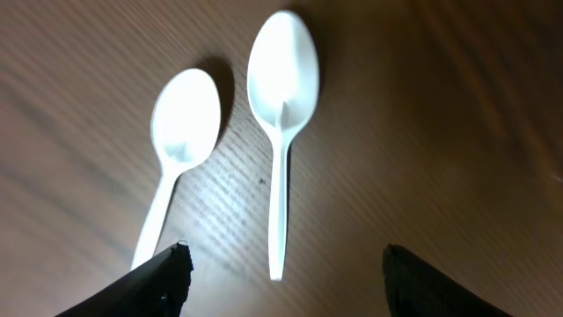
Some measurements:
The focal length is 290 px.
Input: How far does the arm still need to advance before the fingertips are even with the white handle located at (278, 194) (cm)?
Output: Approximately 7.9cm.
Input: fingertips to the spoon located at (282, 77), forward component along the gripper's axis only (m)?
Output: 0.077m forward.
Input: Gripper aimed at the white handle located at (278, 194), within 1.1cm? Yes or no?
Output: no
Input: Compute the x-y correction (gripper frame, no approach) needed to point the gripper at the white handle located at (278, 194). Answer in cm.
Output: 0.3cm left, 2.5cm down.
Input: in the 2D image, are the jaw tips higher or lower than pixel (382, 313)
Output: Higher.
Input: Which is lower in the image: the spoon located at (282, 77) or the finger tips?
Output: The finger tips.
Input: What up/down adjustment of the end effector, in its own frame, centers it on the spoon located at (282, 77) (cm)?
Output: 4.5cm up.
